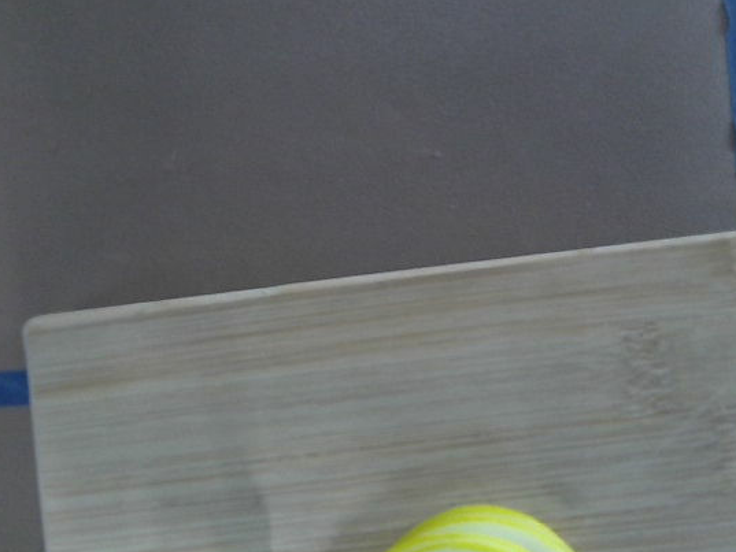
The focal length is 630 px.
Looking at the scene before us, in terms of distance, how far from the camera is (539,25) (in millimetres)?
177

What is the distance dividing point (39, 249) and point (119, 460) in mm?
66

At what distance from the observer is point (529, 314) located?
6.29 inches

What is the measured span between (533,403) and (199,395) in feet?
0.278

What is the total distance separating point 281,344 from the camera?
0.163 meters

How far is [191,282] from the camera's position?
18.2cm

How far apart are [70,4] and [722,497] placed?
0.222 m

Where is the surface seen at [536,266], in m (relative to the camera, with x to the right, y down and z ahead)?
(0.043, -0.002, 0.159)

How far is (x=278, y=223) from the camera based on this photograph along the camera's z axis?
180 millimetres

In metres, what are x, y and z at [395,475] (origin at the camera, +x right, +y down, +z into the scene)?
(0.007, 0.050, 0.161)

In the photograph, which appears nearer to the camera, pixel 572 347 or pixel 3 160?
pixel 572 347

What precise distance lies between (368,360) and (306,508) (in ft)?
0.132

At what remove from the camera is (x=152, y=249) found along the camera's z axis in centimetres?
18.2

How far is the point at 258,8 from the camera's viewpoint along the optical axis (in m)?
0.181

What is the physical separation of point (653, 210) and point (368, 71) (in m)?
0.089

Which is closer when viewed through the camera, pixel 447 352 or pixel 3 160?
pixel 447 352

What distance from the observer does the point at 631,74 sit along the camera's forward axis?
0.176 m

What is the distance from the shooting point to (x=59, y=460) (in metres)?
0.165

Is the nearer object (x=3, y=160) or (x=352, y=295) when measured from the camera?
(x=352, y=295)

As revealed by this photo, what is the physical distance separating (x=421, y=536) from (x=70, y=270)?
0.396 ft

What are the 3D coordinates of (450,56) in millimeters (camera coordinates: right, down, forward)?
(23, -62, 178)
